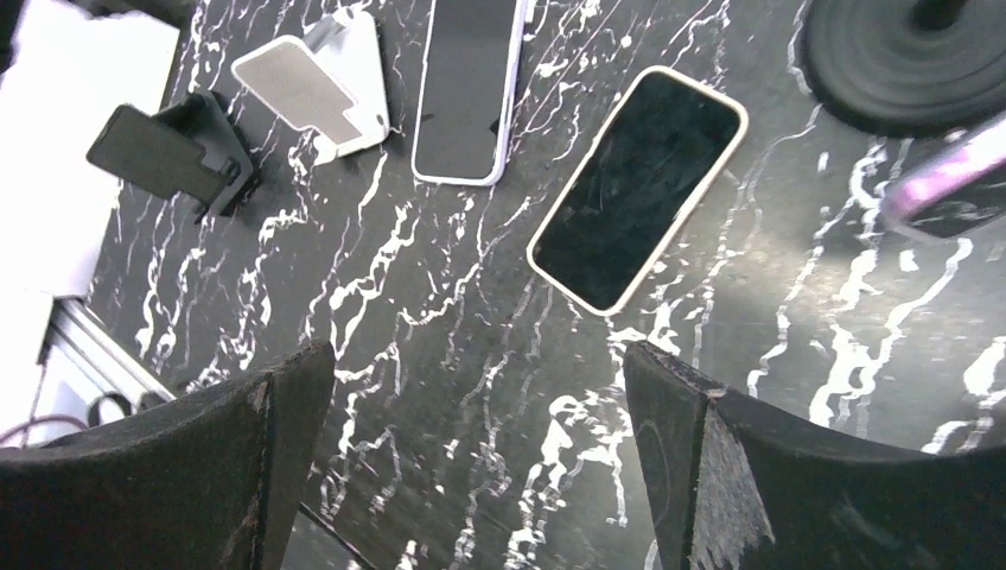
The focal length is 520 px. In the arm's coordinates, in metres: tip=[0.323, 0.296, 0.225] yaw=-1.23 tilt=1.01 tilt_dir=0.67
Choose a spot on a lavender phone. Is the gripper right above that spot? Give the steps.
Lavender phone: at (466, 89)
Going straight down, the gripper lands at: (632, 333)
Offset right in the image ≈ -0.111 m
Offset up in the image ≈ 0.176 m
Image right, in the arm's axes = (cos(yaw), sin(yaw)) = (cos(-1.23), sin(-1.23)) = (0.334, -0.942)
Image up, in the arm's axes = (-sin(yaw), cos(yaw)) = (0.942, 0.334)
Move = offset right × image right + offset up × image up = -0.111 × (0.334, -0.942) + 0.176 × (0.942, 0.334) = (0.129, 0.163) m
Goal = tip + move = (0.323, 0.296) + (0.129, 0.163) = (0.452, 0.459) m
Distance to move = √(0.129² + 0.163²) = 0.208 m
Lined up (within 0.02 m)? 0.208 ≥ 0.02, so no
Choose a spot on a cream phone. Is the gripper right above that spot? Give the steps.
Cream phone: at (638, 187)
Going straight down, the gripper lands at: (632, 333)
Offset right in the image ≈ 0.009 m
Offset up in the image ≈ 0.092 m
Image right, in the arm's axes = (cos(yaw), sin(yaw)) = (cos(-1.23), sin(-1.23)) = (0.334, -0.942)
Image up, in the arm's axes = (-sin(yaw), cos(yaw)) = (0.942, 0.334)
Move = offset right × image right + offset up × image up = 0.009 × (0.334, -0.942) + 0.092 × (0.942, 0.334) = (0.090, 0.022) m
Goal = tip + move = (0.323, 0.296) + (0.090, 0.022) = (0.413, 0.318) m
Distance to move = √(0.090² + 0.022²) = 0.093 m
Lined up (within 0.02 m)? 0.093 ≥ 0.02, so no
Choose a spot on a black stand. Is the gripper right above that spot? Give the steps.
Black stand: at (172, 156)
Going straight down, the gripper lands at: (632, 333)
Offset right in the image ≈ -0.368 m
Offset up in the image ≈ 0.148 m
Image right, in the arm's axes = (cos(yaw), sin(yaw)) = (cos(-1.23), sin(-1.23)) = (0.334, -0.942)
Image up, in the arm's axes = (-sin(yaw), cos(yaw)) = (0.942, 0.334)
Move = offset right × image right + offset up × image up = -0.368 × (0.334, -0.942) + 0.148 × (0.942, 0.334) = (0.017, 0.396) m
Goal = tip + move = (0.323, 0.296) + (0.017, 0.396) = (0.340, 0.692) m
Distance to move = √(0.017² + 0.396²) = 0.396 m
Lined up (within 0.02 m)? 0.396 ≥ 0.02, so no
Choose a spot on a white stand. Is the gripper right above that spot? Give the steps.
White stand: at (312, 86)
Going straight down, the gripper lands at: (632, 333)
Offset right in the image ≈ -0.209 m
Offset up in the image ≈ 0.177 m
Image right, in the arm's axes = (cos(yaw), sin(yaw)) = (cos(-1.23), sin(-1.23)) = (0.334, -0.942)
Image up, in the arm's axes = (-sin(yaw), cos(yaw)) = (0.942, 0.334)
Move = offset right × image right + offset up × image up = -0.209 × (0.334, -0.942) + 0.177 × (0.942, 0.334) = (0.097, 0.256) m
Goal = tip + move = (0.323, 0.296) + (0.097, 0.256) = (0.420, 0.552) m
Distance to move = √(0.097² + 0.256²) = 0.274 m
Lined up (within 0.02 m)? 0.274 ≥ 0.02, so no
